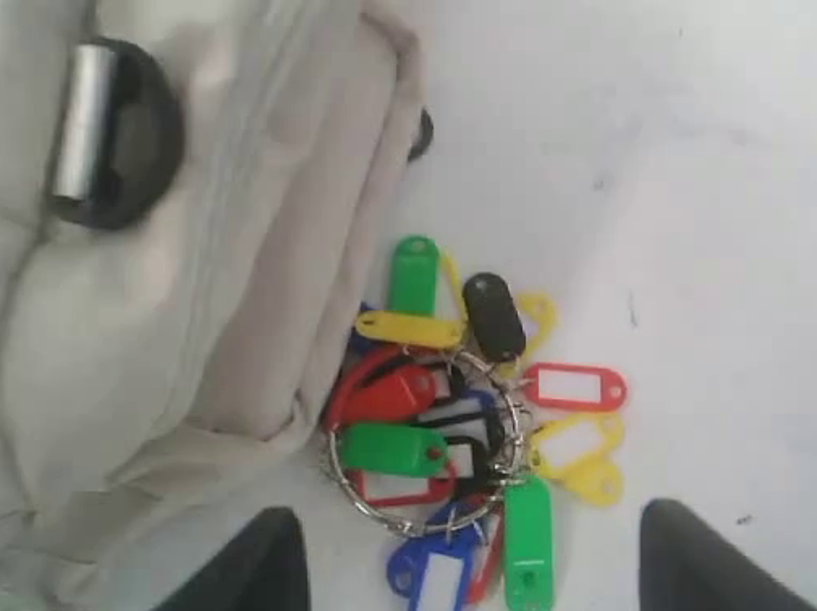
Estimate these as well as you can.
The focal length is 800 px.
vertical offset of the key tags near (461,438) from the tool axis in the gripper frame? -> It's 85 millimeters down.
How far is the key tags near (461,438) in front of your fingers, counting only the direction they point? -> 216 millimeters ahead.
